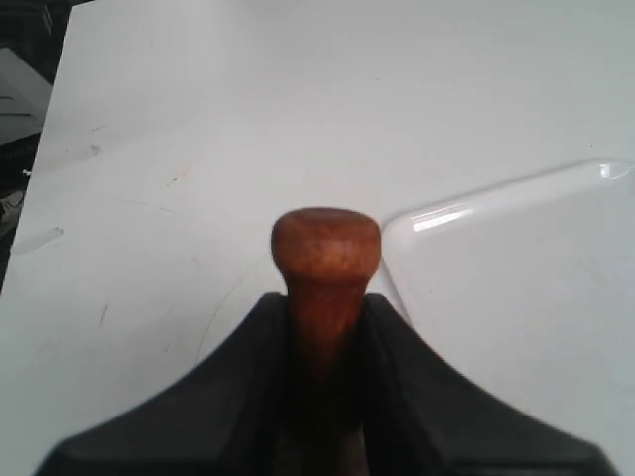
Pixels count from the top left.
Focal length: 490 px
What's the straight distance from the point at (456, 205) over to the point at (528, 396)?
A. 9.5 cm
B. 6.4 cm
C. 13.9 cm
C
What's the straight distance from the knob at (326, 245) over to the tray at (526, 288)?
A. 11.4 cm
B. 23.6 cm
B
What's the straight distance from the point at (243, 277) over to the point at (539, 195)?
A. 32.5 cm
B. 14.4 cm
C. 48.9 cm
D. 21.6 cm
D
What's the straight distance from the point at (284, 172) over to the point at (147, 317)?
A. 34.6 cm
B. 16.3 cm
B
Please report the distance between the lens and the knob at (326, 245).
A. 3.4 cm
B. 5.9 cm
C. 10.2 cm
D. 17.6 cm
C
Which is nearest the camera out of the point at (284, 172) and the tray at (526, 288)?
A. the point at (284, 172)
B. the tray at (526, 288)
B
